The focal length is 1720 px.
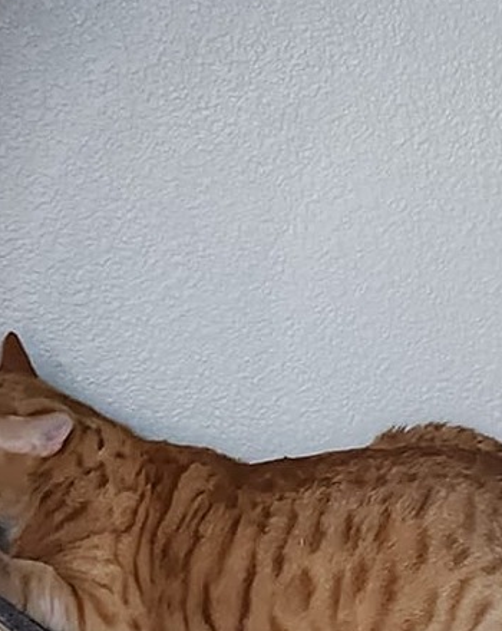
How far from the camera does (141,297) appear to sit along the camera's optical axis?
1.66 meters

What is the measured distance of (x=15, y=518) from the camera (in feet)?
5.13

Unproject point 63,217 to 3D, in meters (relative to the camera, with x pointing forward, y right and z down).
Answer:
(1.64, -0.18, -0.09)

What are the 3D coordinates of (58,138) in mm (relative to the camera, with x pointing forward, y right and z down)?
(1626, -182, -167)

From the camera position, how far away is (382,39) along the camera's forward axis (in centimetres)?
164

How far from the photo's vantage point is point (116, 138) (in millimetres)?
1631

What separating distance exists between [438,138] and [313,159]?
12 cm

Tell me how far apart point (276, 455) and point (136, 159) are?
0.32m

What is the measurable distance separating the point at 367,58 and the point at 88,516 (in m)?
0.51

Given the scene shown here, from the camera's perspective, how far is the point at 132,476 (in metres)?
1.55

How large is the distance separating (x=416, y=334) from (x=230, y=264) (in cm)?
20

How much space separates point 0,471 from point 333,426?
0.34m

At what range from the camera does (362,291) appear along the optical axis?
167 centimetres

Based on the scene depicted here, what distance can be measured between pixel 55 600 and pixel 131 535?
9 cm

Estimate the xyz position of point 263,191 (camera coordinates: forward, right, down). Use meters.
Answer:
(1.65, 0.01, -0.12)

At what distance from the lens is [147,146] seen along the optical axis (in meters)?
1.63

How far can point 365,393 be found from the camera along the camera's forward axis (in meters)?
1.69

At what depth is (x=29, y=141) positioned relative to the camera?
5.33 feet
